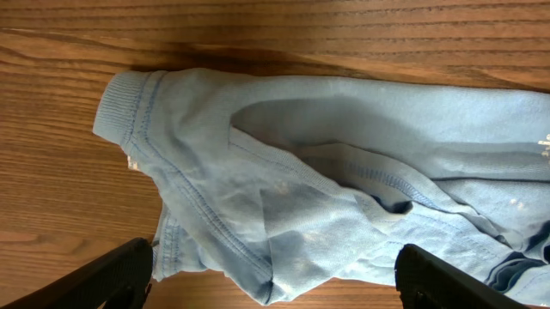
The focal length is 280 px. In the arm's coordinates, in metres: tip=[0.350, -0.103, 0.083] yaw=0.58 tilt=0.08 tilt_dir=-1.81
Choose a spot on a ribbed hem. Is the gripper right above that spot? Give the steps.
Ribbed hem: at (115, 116)
Where the gripper would land: (280, 163)
Error right in the picture: about -0.088 m
Error up in the picture: about 0.022 m
Picture right, in the arm's axes = (cos(yaw), sin(yaw)) = (cos(0.58), sin(0.58)) = (0.836, 0.548)
Picture up, in the arm's axes = (-sin(yaw), cos(yaw)) = (-0.548, 0.836)
Move = error right * picture right + error up * picture up = -0.088 * (0.836, 0.548) + 0.022 * (-0.548, 0.836) = (-0.086, -0.030) m
New position = tip + move = (0.350, -0.103) + (-0.086, -0.030) = (0.264, -0.133) m
Length of the move = sqrt((-0.086)^2 + (-0.030)^2) = 0.091 m
Lined up (within 0.02 m)? 0.091 >= 0.02, so no
